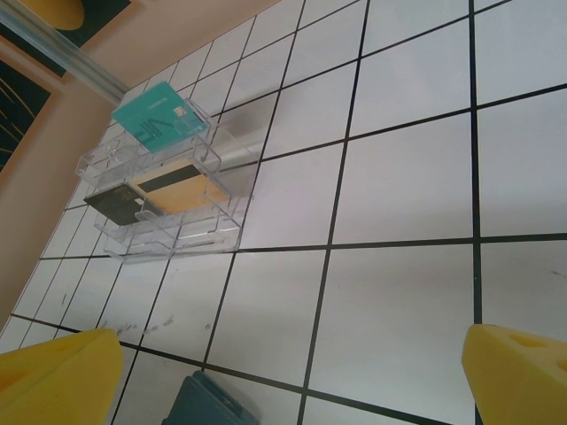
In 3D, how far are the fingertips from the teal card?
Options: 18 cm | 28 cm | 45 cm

28 cm

